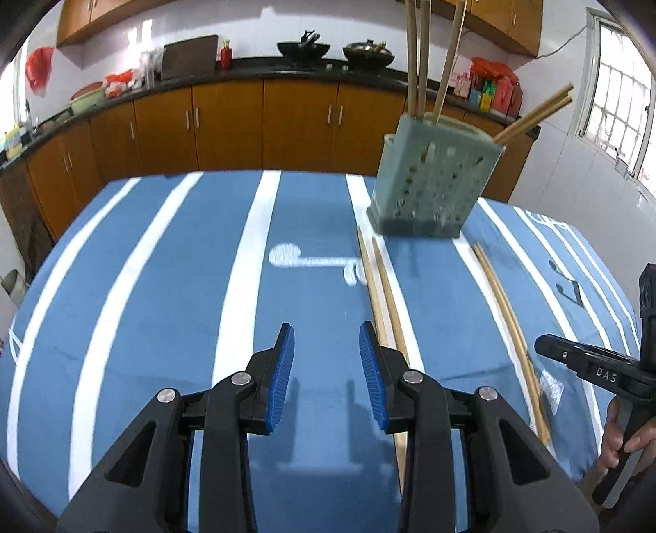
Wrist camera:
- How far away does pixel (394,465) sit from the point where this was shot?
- The depth is 12.5 centimeters.
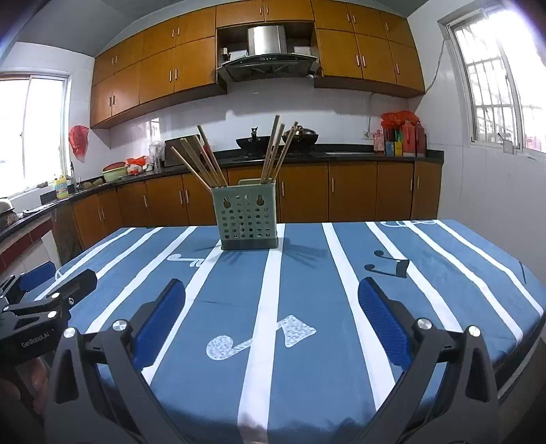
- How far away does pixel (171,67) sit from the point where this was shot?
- The depth is 137.9 centimeters.
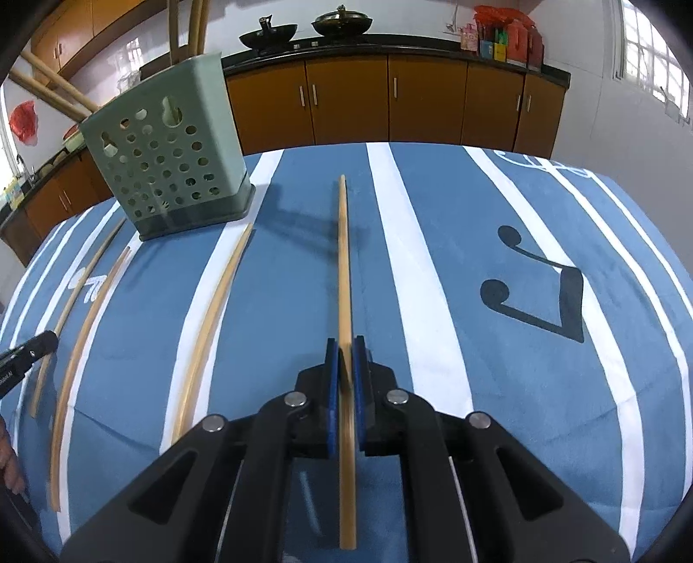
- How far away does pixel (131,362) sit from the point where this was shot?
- The depth is 12.8 centimeters.
